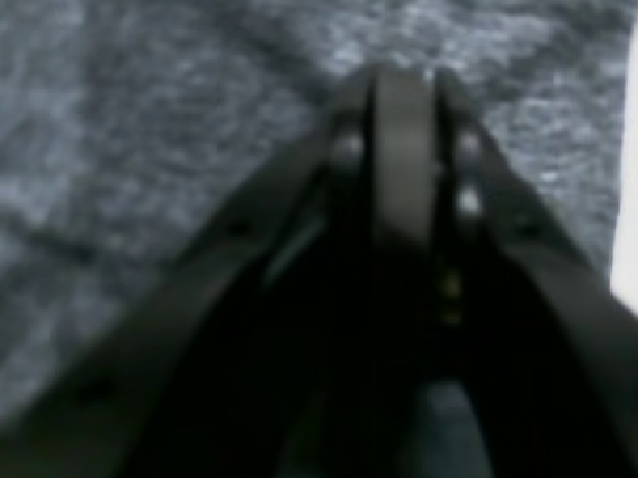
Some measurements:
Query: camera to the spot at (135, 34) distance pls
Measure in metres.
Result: 0.106
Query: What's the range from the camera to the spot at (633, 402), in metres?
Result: 0.062
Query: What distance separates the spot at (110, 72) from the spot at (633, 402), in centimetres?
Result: 8.3
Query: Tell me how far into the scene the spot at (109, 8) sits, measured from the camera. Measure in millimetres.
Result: 106
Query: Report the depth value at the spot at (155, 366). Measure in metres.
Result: 0.068
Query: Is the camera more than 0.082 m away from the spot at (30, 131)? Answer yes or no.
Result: yes
